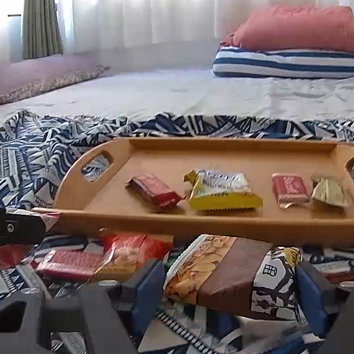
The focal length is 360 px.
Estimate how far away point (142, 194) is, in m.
0.390
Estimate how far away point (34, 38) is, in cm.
158.4
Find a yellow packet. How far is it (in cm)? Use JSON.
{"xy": [222, 189], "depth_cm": 38.3}
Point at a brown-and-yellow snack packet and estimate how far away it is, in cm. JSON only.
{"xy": [234, 271], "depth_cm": 14.2}
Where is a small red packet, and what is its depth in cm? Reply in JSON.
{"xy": [288, 189], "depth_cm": 39.7}
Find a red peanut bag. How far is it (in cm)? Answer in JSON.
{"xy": [133, 251], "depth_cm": 25.0}
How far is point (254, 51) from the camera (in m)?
1.405
